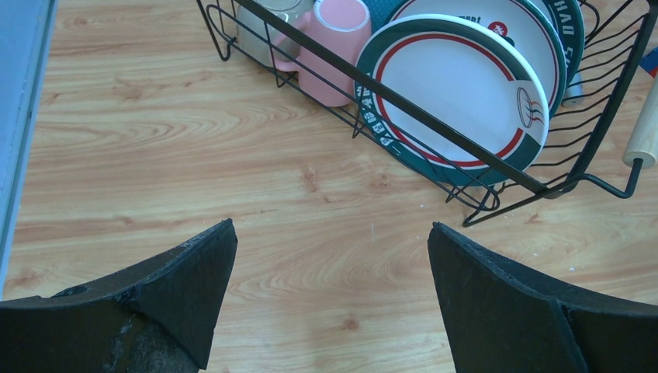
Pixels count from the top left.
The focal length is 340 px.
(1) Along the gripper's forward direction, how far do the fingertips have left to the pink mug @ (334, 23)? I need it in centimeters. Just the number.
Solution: 25.4
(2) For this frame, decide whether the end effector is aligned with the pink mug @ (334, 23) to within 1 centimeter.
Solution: no
